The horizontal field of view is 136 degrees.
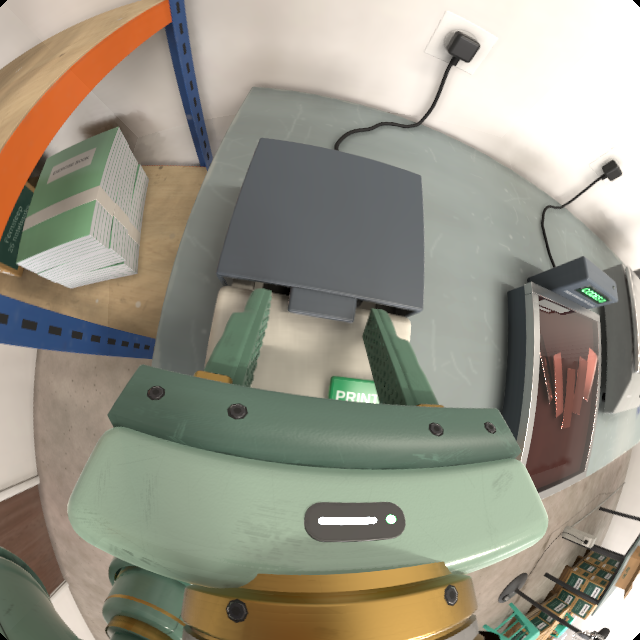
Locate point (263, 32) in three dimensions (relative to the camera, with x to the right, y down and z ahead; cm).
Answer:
(-8.0, -40.8, 21.8)

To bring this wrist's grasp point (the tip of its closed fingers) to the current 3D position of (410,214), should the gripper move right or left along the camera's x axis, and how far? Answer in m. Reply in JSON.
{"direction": "right", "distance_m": 0.066}

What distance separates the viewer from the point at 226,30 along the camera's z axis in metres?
0.208

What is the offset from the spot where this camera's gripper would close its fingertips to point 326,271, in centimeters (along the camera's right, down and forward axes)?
(0.4, -2.6, 0.6)

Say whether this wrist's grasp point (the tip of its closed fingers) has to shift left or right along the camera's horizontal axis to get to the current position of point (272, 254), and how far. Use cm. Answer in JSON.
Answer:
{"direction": "left", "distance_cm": 2.8}

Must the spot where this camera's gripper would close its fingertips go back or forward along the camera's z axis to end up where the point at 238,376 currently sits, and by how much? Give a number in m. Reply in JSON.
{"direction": "back", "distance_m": 0.068}

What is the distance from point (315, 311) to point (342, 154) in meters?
0.124

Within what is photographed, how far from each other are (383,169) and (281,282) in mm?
120

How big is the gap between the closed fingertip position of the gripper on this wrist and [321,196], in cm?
8.1

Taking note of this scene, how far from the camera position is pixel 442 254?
0.309 m

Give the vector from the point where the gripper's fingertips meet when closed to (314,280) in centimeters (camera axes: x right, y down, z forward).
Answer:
(-0.3, -2.0, 0.4)

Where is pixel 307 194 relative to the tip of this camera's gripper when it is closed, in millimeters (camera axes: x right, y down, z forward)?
(-8, -80, 13)

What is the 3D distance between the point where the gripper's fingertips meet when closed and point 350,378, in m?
0.043

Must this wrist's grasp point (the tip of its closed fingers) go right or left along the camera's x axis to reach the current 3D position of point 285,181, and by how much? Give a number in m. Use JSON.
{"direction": "left", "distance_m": 0.023}

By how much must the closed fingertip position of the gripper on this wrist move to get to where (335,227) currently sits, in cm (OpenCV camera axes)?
(1.0, -5.6, 1.2)

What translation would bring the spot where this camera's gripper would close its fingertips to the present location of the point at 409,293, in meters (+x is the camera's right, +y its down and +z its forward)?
(0.058, -0.014, 0.013)

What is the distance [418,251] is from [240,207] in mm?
122

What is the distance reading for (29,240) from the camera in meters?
0.259

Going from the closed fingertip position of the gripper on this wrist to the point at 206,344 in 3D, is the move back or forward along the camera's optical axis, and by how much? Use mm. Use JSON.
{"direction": "forward", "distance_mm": 94}

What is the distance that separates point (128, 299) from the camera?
45.4 cm
